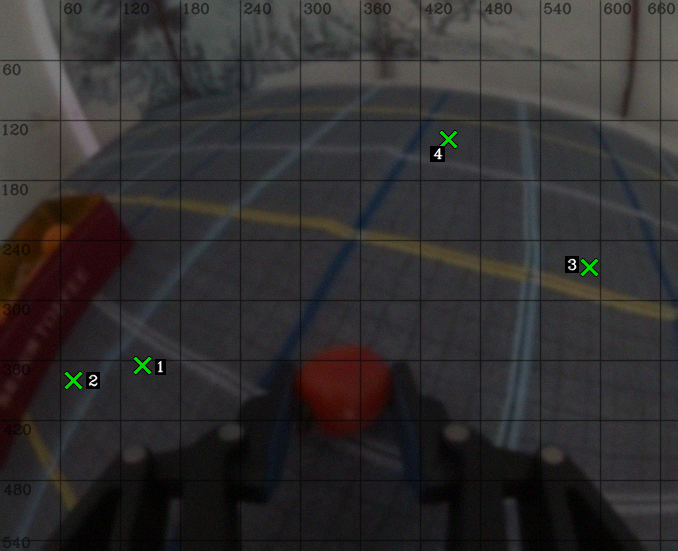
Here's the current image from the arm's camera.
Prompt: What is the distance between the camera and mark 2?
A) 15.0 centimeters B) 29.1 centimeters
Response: A

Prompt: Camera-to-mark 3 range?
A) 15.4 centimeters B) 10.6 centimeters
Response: A

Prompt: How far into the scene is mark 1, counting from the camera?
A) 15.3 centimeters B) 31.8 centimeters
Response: A

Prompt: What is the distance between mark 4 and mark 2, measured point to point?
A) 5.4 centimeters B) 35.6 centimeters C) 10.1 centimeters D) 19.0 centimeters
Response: B

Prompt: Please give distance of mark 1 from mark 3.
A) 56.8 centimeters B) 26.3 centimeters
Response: B

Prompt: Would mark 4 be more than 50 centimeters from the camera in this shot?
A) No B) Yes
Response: A

